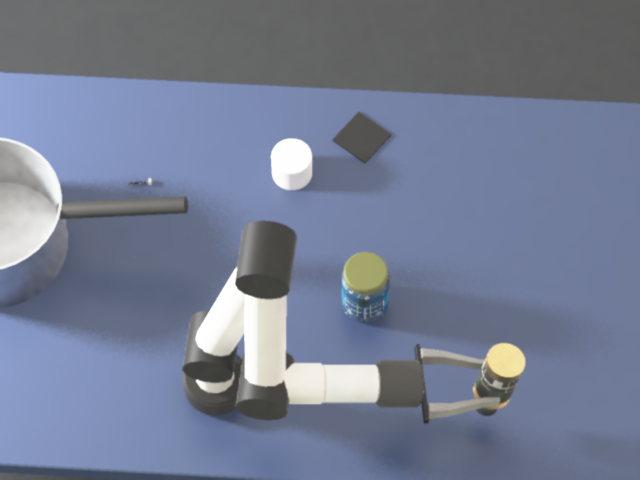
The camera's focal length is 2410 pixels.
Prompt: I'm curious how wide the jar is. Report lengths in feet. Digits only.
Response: 0.2

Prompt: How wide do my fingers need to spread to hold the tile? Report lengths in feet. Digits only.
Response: 0.2

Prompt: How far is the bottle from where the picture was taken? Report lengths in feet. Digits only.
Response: 9.8

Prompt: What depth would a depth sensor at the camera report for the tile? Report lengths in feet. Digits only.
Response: 10.9

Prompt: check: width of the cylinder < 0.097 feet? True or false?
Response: false

